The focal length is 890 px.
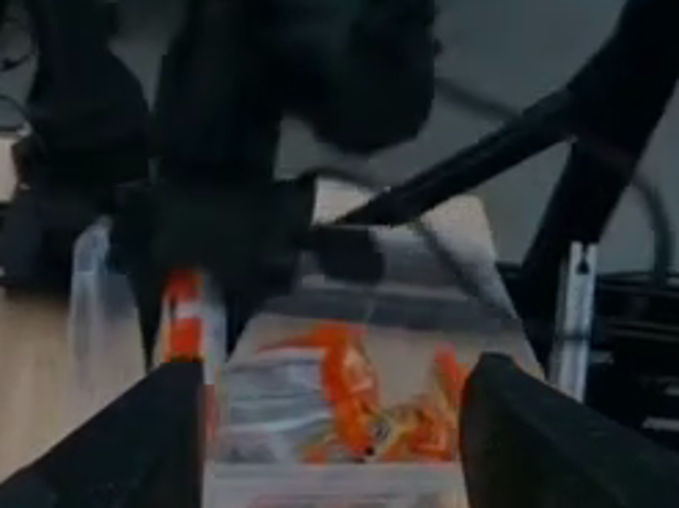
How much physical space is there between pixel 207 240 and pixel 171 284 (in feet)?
0.118

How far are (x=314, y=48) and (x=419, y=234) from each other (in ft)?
0.887

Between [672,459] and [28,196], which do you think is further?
[28,196]

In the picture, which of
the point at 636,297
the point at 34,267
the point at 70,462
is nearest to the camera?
the point at 70,462

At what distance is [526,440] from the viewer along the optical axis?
0.086 meters

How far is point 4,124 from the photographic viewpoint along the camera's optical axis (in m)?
2.225

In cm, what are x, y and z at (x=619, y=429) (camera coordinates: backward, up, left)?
(-8.6, -1.6, -2.6)

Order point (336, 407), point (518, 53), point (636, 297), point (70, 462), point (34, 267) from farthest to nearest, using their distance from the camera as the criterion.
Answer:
point (518, 53), point (636, 297), point (34, 267), point (336, 407), point (70, 462)

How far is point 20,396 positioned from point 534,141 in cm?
38.9

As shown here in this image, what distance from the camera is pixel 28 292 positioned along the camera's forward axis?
66.3 centimetres

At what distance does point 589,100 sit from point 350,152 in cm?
26.6

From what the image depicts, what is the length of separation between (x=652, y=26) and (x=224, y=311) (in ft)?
1.038

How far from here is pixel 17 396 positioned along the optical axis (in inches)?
23.21

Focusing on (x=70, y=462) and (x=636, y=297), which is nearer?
(x=70, y=462)

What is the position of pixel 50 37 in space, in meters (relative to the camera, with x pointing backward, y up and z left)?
(-0.565, 0.142, 0.189)

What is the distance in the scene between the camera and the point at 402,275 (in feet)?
1.973

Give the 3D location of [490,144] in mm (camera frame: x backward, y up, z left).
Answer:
(-626, 76, -102)

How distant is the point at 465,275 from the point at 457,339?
4.4cm

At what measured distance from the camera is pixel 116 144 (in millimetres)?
599

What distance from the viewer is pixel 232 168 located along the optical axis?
423 mm

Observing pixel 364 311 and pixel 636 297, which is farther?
pixel 636 297

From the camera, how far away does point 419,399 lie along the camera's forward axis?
0.567 m

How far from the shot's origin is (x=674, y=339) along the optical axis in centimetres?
73.3
